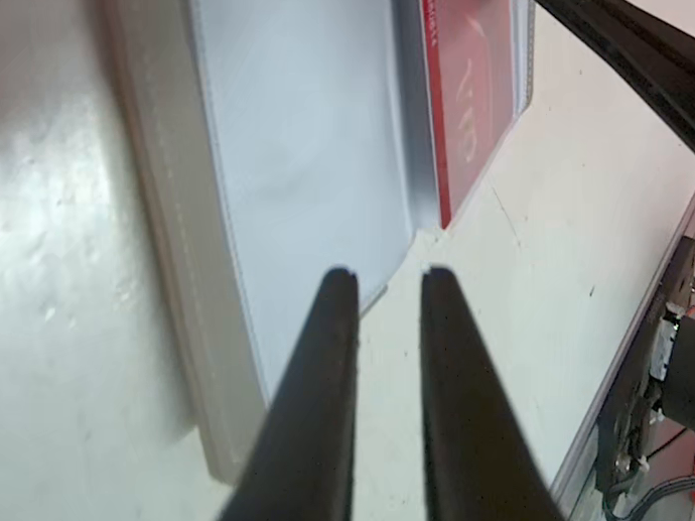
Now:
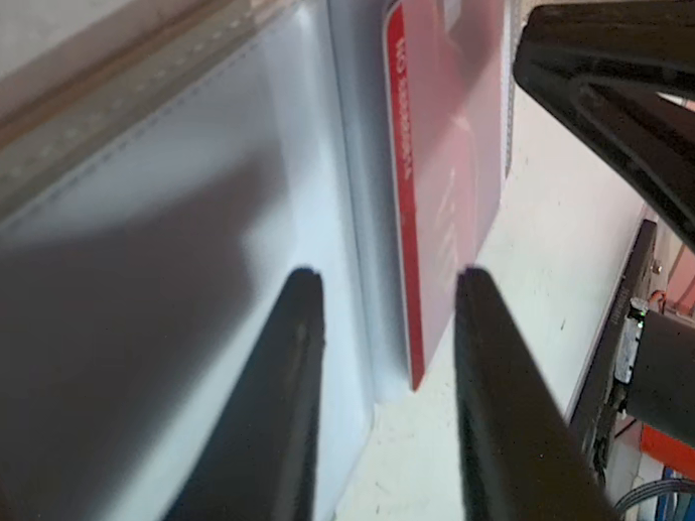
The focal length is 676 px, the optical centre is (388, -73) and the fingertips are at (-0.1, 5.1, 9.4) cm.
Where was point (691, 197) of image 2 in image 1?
[654, 71]
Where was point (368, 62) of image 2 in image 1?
out of view
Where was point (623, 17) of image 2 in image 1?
out of view
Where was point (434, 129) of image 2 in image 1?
[454, 19]
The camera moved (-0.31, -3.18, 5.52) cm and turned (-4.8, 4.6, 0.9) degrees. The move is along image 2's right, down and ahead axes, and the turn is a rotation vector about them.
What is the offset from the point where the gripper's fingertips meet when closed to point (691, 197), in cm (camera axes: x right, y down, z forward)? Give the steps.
Match in image 1: (654, 71)
Lens distortion: small
Corrected for the turn = (654, 71) rotated by (4.8, -4.6, -0.9) degrees = (592, 6)
Disparity in y = 6 - 197 = -191 px
Pixels from centre = 6 - (-73) = 79 px
Depth = (focal length * move down - pixels from centre * move ahead) / disparity = (676 * (-3.18) - 79 * 5.52) / (-191) = (-2149.68 - 436.08) / (-191) = -2585.76 / (-191) = 13.5 cm
Right of the camera ~ 6.1 cm
Down from the camera ~ 5.1 cm
From the fingertips = (right, down, depth) - fingertips = (6.1, 5.1, 13.5) - (-0.1, 5.1, 9.4) = (6.2, 0.0, 4.1) cm
Between the fingers? no
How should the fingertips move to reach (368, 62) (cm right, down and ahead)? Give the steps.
Match in image 1: out of view, so can't triangulate
Depth by eye ~ 11.2 cm
Right of the camera = (x - centre x) * depth / focal length = (368 - 388) * 11.2 / 676 = -0.3 cm
Down from the camera = (y - centre y) * depth / focal length = (62 - (-73)) * 11.2 / 676 = 2.2 cm
From the fingertips = (right, down, depth) - fingertips = (-0.3, 2.2, 11.2) - (-0.1, 5.1, 9.4) = (-0.2, -2.9, 1.8) cm
Between the fingers? no
